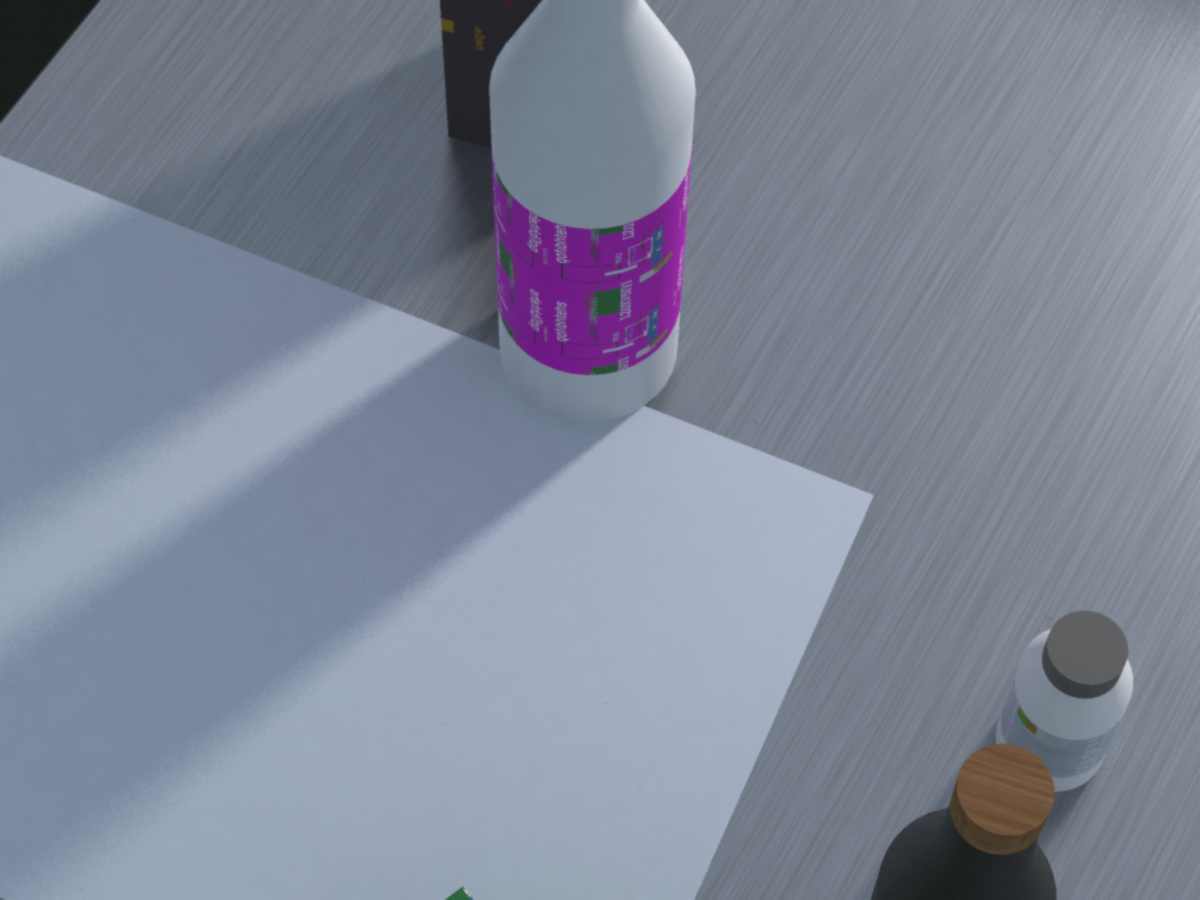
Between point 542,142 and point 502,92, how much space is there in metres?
0.026

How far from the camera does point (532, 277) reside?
109.5cm

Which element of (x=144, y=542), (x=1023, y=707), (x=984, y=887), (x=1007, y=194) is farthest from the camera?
(x=1007, y=194)

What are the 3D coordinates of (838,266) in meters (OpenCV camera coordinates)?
(0.104, -0.080, 1.222)

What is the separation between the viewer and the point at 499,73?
102.8 centimetres

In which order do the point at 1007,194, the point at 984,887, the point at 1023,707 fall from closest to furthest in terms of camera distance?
the point at 984,887, the point at 1023,707, the point at 1007,194

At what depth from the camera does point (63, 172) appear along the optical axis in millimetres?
1240

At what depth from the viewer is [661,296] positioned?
3.666ft

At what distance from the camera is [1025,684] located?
1.058m

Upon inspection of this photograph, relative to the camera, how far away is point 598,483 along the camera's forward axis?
3.835 ft

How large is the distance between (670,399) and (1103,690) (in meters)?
0.243

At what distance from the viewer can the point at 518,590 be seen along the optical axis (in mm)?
1145

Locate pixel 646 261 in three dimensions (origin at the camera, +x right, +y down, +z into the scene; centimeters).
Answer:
(1.8, -7.3, 108.3)

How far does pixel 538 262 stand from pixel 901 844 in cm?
27.8

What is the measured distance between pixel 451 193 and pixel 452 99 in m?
0.042

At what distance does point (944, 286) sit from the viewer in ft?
3.995

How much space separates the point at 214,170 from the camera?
4.074 ft

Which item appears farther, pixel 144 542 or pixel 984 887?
pixel 144 542

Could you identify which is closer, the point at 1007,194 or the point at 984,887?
the point at 984,887

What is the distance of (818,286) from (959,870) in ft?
1.262

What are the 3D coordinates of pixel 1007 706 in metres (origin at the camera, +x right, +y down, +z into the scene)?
(0.158, 0.099, 1.088)

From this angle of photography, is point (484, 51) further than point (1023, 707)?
Yes

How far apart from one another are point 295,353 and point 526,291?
0.136m
